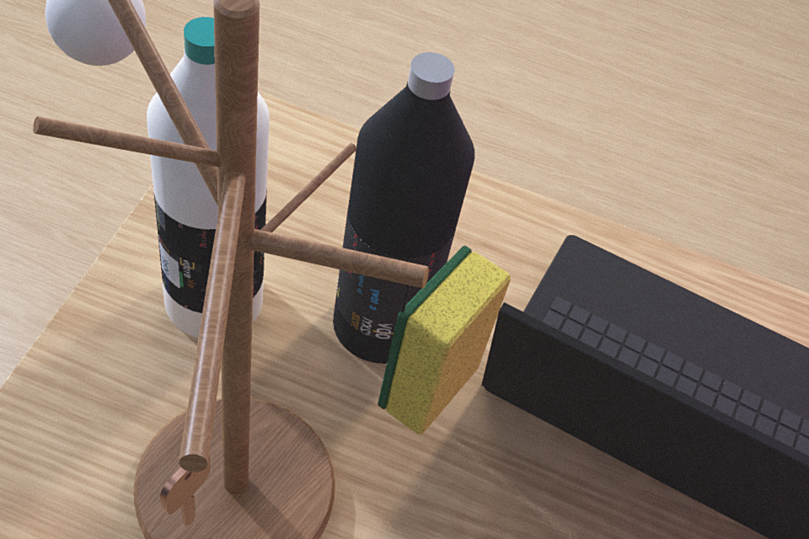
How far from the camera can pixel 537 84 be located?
7.804ft

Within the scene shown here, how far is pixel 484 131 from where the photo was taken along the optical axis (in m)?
2.261

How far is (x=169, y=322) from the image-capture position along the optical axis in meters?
0.905

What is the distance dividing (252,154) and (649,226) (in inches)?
69.19

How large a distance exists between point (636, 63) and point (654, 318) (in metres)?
1.638

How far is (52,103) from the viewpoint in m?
2.141

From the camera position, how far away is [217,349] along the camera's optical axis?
1.351 ft

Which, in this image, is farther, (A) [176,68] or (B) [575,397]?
(B) [575,397]

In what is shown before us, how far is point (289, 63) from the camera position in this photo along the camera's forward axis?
2.310 meters

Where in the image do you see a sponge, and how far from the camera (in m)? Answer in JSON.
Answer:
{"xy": [442, 338], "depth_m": 0.557}

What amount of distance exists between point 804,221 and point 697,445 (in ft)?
5.347

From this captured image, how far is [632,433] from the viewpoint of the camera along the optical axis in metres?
0.804

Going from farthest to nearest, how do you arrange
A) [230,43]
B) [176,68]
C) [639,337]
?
[639,337], [176,68], [230,43]

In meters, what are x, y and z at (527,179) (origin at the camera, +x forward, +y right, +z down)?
(2.190, 0.266, -0.193)

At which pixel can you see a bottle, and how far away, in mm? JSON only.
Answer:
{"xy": [402, 200], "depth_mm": 733}

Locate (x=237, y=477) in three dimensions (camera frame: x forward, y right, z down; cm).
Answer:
(77.9, -12.8, 16.0)

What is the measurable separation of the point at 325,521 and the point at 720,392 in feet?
1.246

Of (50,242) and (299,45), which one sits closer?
(50,242)

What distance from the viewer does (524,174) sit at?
219.8 centimetres
